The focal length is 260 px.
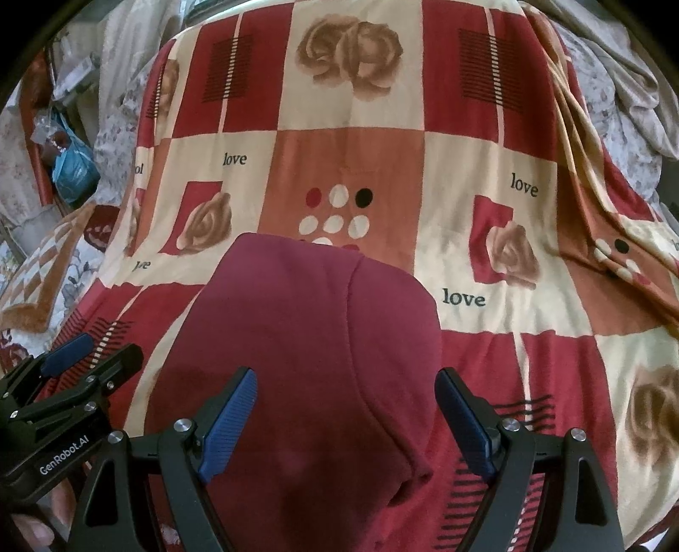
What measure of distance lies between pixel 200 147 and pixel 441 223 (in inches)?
18.32

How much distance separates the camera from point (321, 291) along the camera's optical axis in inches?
7.47

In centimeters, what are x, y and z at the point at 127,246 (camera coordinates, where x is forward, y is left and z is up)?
(40.7, 45.0, 11.5)

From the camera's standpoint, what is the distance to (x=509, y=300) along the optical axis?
0.871ft

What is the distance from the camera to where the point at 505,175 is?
329mm

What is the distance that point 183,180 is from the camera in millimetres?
413

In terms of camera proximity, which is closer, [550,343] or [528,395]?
[528,395]

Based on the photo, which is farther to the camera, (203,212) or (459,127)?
(203,212)

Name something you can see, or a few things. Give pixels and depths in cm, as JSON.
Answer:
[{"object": "folded maroon garment", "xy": [305, 361], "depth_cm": 15.9}]

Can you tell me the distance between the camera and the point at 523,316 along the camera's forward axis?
0.816 feet

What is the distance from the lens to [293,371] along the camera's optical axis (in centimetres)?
15.5

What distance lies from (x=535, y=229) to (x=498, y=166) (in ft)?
0.40

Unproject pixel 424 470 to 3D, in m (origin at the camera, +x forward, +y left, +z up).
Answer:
(0.100, -0.038, -0.078)

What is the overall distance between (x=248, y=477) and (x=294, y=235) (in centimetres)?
35.2

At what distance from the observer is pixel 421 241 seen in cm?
35.6

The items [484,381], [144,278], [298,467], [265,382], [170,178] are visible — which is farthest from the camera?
[170,178]

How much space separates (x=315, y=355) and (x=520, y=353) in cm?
20.0

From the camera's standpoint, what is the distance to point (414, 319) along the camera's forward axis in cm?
18.3
